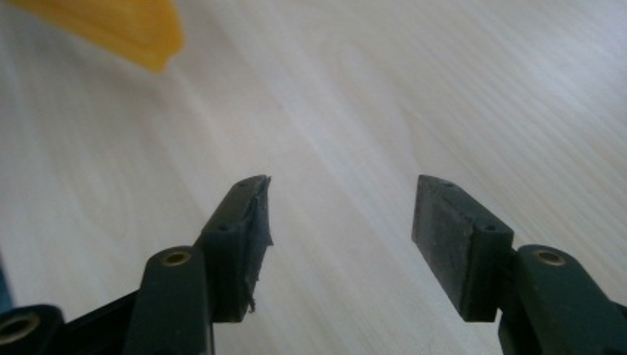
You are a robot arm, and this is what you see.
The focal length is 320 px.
What's the front-to-back distance from the surface at (481, 240) to the surface at (441, 64), relative to the camera?
a: 1.8 inches b: 12.9 inches c: 6.6 inches d: 3.4 inches
-> c: 6.6 inches
Is the surface at (249, 191) more distant from the camera than 6.2 inches?
a: No b: Yes
-> a: No
distance camera the surface at (564, 39)
a: 9.8 inches b: 20.7 inches
-> a: 9.8 inches
The surface at (463, 93) vs the surface at (271, 209): how much deeper into the scene is the first?
a: 2.1 inches b: 0.8 inches c: 1.3 inches
-> c: 1.3 inches
The surface at (252, 80) is less than 4 inches from camera, true?
a: Yes b: No
-> b: No
How far from the surface at (441, 64) is the surface at (249, 191)?
a: 8.1 inches b: 3.8 inches c: 17.2 inches
-> a: 8.1 inches
How distant is the surface at (252, 80) from the surface at (463, 93)?
a: 6.0 inches b: 2.8 inches
-> a: 6.0 inches
